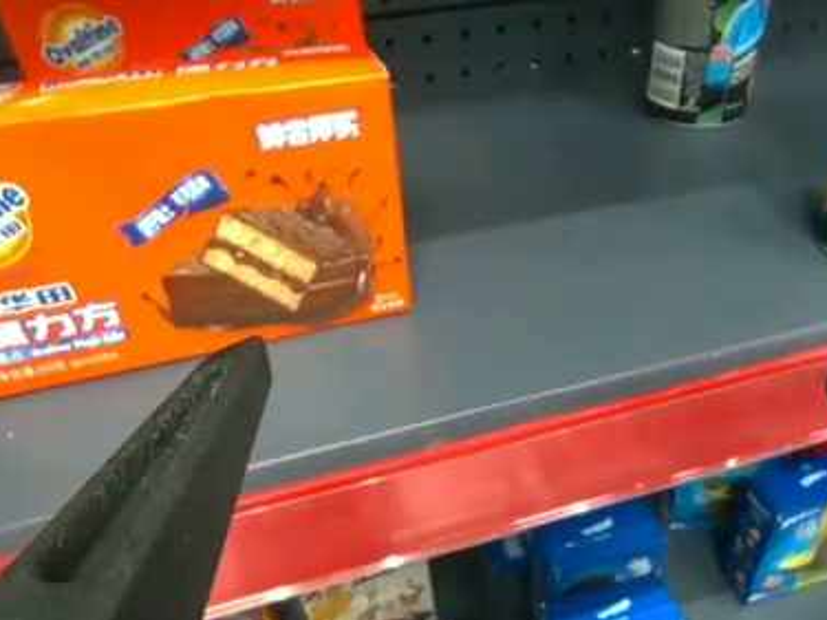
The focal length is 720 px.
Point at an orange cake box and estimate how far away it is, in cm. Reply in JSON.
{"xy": [117, 221], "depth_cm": 24.1}
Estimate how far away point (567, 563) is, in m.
0.554
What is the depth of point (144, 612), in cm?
7.7
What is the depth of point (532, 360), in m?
0.286
